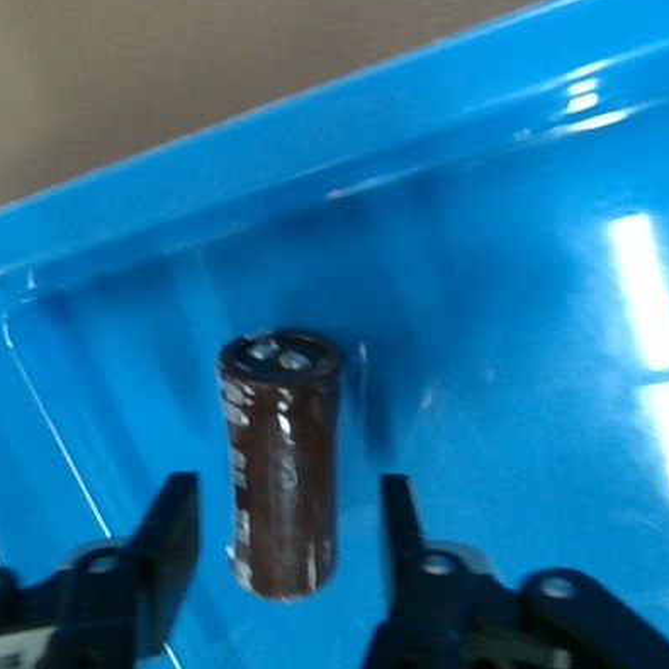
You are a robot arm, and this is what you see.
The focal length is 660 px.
Width-wise, the dark brown electrolytic capacitor comes in at 0.025 m.
At full length, the dark brown electrolytic capacitor measures close to 0.068 m.
